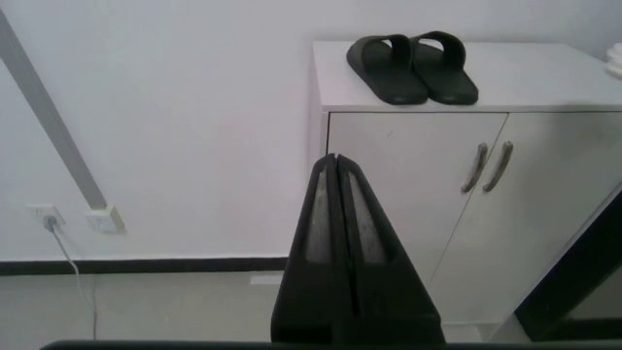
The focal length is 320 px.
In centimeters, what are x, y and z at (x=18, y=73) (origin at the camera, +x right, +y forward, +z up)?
(-51.0, 56.0, 18.4)

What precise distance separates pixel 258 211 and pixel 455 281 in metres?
0.473

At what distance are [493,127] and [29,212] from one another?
0.998 meters

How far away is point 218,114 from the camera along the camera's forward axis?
638 millimetres

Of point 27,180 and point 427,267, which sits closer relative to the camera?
point 427,267

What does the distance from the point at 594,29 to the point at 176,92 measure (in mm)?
806

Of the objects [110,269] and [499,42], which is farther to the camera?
[110,269]

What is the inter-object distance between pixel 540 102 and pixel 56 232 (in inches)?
41.70

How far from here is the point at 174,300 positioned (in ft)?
2.878

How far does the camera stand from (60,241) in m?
0.834

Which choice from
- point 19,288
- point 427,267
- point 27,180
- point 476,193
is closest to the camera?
point 476,193

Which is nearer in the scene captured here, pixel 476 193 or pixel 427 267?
pixel 476 193

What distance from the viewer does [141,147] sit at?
2.210 feet

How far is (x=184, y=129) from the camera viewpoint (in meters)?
0.654

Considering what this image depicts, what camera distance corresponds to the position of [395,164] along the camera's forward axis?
1.375 ft

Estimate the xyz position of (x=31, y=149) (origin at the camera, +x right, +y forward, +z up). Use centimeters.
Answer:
(-57.8, 66.2, 5.9)

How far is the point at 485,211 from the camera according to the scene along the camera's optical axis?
49.2 cm

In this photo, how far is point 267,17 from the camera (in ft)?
1.767

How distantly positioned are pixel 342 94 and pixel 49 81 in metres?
0.561

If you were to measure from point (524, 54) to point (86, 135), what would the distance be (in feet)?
2.787

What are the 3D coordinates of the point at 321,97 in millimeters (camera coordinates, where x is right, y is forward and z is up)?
(17, 369, 93)

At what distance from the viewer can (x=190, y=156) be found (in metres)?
0.692

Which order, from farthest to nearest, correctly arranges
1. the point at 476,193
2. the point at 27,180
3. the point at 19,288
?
the point at 19,288 → the point at 27,180 → the point at 476,193
